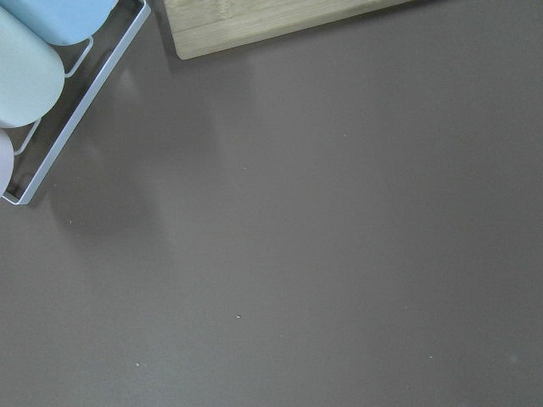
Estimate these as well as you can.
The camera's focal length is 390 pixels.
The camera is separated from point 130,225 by 38.2 cm.
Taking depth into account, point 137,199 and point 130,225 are 2.6 cm apart.
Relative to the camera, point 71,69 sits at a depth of 36.8 cm.
